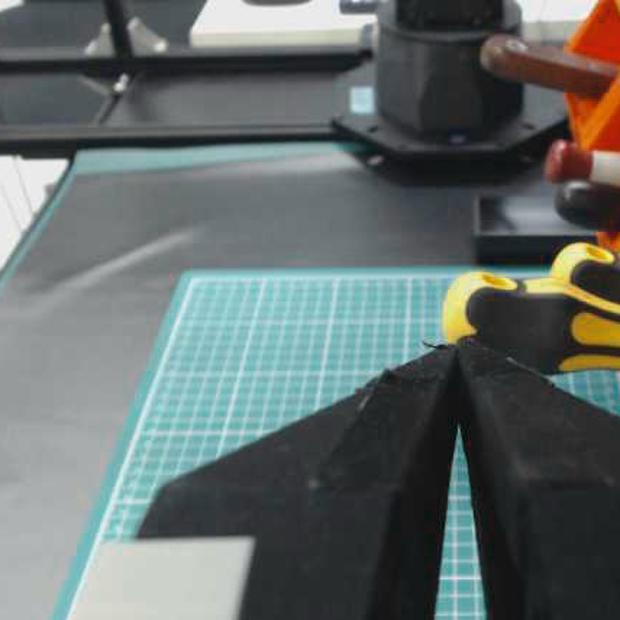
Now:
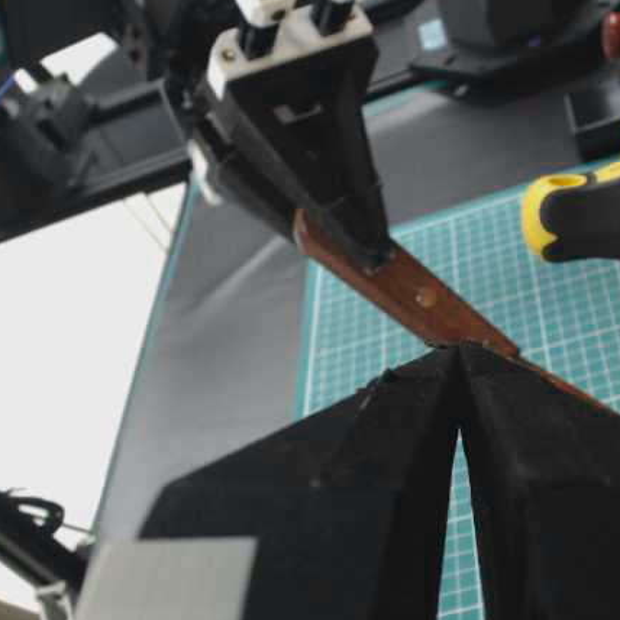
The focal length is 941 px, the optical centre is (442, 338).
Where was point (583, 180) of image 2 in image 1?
[513, 285]
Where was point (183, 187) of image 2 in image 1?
[64, 165]
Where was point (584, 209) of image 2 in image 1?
[508, 313]
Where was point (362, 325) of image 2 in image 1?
[220, 357]
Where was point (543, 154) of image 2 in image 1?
[441, 245]
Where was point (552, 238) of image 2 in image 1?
[471, 331]
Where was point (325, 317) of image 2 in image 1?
[182, 339]
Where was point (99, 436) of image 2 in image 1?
out of view
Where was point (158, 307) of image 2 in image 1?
[4, 279]
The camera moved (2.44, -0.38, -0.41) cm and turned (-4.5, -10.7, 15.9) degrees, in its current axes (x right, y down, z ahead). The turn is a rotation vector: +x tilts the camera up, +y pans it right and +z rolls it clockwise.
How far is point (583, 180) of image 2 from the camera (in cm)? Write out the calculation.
In image 1: (513, 285)
Lens distortion: small
Corrected for the turn = (513, 285) rotated by (4.5, 10.7, -15.9) degrees = (665, 165)
Disparity in x = 665 − 583 = 82 px
Pixels from centre = 665 − 442 = 223 px
Depth = (focal length × move right − pixels from centre × move ahead) ÷ disparity = (941 × 2.44 − 223 × (-0.41)) ÷ 82 = (2296.04 − (-91.43)) ÷ 82 = 2387.47 ÷ 82 = 29.1 cm
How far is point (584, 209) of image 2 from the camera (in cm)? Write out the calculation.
In image 1: (508, 313)
Lens distortion: small
Corrected for the turn = (508, 313) rotated by (4.5, 10.7, -15.9) degrees = (667, 195)
Disparity in x = 667 − 584 = 83 px
Pixels from centre = 667 − 442 = 225 px
Depth = (focal length × move right − pixels from centre × move ahead) ÷ disparity = (941 × 2.44 − 225 × (-0.41)) ÷ 83 = (2296.04 − (-92.25)) ÷ 83 = 2388.29 ÷ 83 = 28.8 cm
